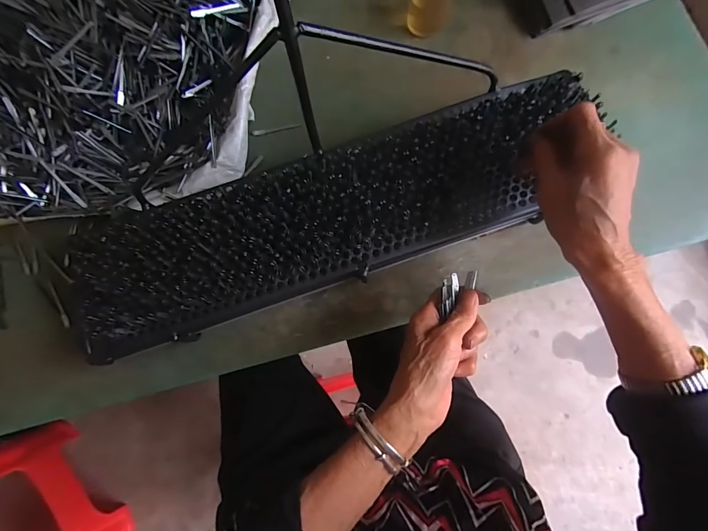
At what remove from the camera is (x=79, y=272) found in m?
0.38

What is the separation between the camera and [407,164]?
371 millimetres

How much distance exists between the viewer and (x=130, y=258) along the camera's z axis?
37.4cm

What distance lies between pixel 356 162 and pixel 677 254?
112.6 centimetres

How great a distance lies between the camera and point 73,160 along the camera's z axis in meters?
0.44

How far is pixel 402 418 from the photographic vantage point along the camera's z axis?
28.0cm

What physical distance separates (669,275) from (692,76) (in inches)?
30.64

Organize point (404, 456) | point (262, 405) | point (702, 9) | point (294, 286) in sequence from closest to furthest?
point (404, 456), point (294, 286), point (262, 405), point (702, 9)

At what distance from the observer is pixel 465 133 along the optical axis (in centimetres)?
37.6

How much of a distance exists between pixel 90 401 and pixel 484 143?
54.0 cm

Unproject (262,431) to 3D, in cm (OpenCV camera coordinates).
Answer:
(-12.1, 22.0, 47.1)

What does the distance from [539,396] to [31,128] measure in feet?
3.83

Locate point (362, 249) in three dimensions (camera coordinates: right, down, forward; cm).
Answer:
(0.9, -1.7, 37.6)

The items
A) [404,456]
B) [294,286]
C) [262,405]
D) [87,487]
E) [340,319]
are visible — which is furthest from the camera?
[87,487]

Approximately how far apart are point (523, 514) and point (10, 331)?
2.109 feet

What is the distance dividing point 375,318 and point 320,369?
24.69 inches

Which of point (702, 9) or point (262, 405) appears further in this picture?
point (702, 9)

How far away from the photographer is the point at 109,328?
14.54 inches

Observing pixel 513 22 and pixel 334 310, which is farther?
pixel 513 22

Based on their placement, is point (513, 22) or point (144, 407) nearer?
point (513, 22)

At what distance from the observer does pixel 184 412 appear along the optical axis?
105.8cm

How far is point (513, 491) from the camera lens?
1.205ft

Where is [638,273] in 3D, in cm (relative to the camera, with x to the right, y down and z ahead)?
(22.5, 0.6, 28.0)
